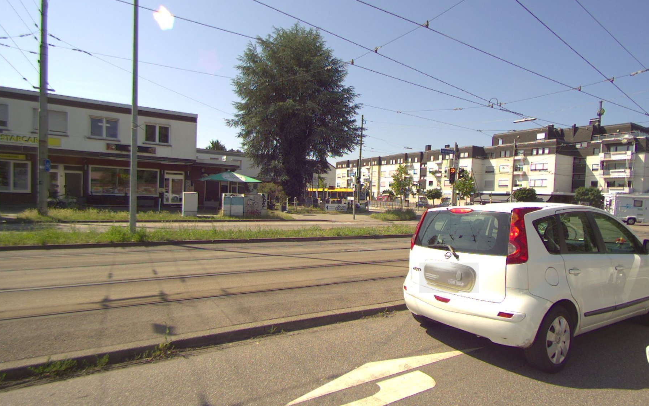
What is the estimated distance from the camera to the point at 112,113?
23.8m

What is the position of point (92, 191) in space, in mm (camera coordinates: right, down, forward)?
(-16537, -778, 25027)

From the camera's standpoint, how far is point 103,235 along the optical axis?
9.37 m

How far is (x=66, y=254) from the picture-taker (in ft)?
25.2

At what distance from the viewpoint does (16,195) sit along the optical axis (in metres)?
22.9

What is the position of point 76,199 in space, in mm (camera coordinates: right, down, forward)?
(-14459, -175, 20511)

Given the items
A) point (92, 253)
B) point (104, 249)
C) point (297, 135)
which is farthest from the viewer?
point (297, 135)

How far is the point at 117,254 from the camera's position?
7.90 meters

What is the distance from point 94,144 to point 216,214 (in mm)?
9899

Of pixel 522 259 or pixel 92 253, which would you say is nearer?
pixel 522 259

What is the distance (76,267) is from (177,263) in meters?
1.73

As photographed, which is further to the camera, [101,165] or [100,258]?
[101,165]

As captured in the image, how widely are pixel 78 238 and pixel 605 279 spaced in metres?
10.5

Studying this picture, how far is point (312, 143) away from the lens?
1435 inches

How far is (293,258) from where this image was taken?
8.32 m

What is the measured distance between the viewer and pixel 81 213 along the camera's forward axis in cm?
1776

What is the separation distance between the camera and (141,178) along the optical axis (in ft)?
101

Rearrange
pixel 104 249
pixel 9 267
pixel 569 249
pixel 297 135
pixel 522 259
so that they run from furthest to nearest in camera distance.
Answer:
pixel 297 135
pixel 104 249
pixel 9 267
pixel 569 249
pixel 522 259

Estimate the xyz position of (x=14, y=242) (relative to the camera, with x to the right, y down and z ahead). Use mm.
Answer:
(-7127, 883, 8062)

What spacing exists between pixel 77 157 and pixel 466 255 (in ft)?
92.8

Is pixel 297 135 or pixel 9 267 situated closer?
pixel 9 267

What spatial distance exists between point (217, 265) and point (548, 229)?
231 inches

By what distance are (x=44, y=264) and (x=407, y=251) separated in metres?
6.85
